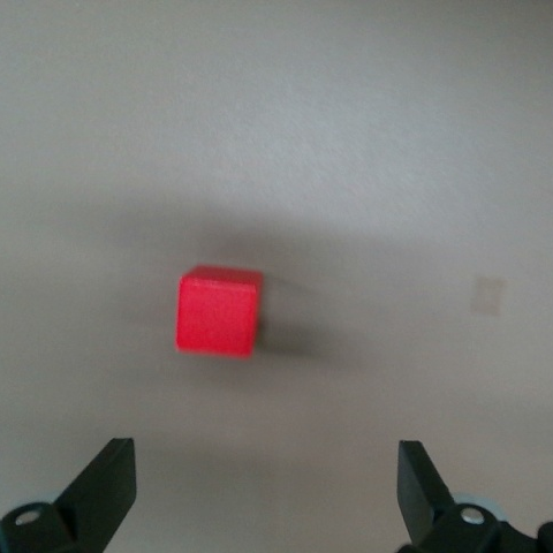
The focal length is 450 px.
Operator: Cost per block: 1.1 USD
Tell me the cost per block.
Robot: 1.1 USD
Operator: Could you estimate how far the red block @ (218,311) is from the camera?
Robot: 0.284 metres
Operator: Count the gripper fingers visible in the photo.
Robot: There are two gripper fingers visible.
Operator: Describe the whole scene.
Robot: A red cube sits on a plain, pale grey surface, with soft shadows around it. Two black gripper fingers reach in from the bottom corners, and there is a faint tan patch on the surface to the right.
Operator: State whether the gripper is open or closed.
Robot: Open
